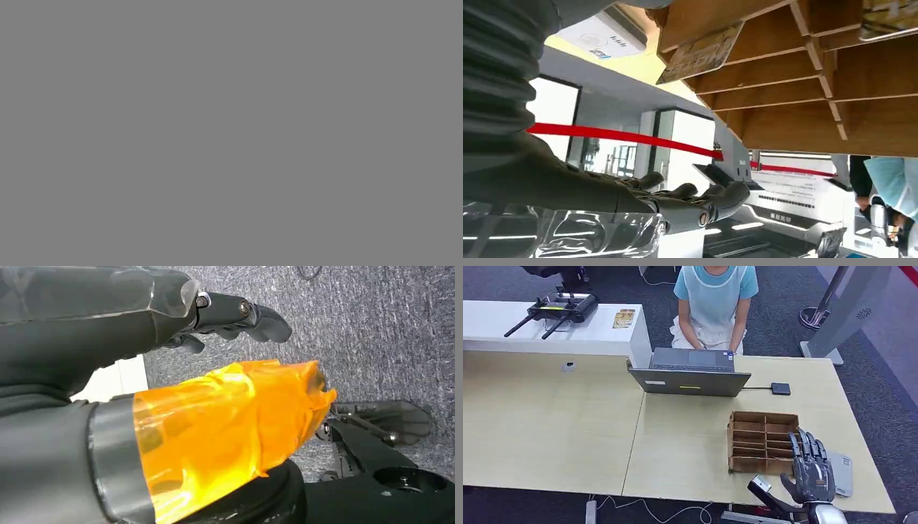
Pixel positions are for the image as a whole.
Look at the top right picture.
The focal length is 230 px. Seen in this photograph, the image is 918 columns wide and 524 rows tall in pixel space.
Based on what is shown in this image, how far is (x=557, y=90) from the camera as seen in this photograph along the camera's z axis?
107.93 inches

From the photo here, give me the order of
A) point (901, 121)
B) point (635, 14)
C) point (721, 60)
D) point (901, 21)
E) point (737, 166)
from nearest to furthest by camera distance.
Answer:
1. point (901, 21)
2. point (721, 60)
3. point (901, 121)
4. point (635, 14)
5. point (737, 166)

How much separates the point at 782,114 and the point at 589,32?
0.231 metres

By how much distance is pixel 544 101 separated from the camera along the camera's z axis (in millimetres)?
2662

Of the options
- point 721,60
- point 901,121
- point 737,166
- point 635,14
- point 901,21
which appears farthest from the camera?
point 737,166

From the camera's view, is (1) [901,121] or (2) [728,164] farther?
(2) [728,164]

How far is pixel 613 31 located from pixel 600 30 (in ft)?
0.046

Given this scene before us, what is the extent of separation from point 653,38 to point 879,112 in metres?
0.268

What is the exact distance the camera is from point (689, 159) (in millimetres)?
3555

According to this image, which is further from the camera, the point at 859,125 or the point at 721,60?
the point at 859,125

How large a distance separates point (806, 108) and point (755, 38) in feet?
0.324

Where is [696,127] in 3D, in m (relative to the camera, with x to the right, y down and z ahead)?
(0.085, -0.059, 3.785)

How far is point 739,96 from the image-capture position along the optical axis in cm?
20.8

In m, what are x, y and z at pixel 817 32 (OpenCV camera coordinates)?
(0.068, -0.053, 0.124)

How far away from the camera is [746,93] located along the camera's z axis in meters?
0.204

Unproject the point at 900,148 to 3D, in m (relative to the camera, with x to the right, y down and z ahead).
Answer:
(0.152, 0.013, 0.167)

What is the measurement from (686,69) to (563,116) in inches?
120.19

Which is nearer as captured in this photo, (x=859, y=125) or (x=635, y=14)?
(x=859, y=125)

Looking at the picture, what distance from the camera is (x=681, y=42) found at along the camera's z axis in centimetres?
16.5

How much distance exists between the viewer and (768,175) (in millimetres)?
6299

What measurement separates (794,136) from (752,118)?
50mm

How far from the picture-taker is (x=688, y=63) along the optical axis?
0.465ft

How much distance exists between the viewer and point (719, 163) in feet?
5.192
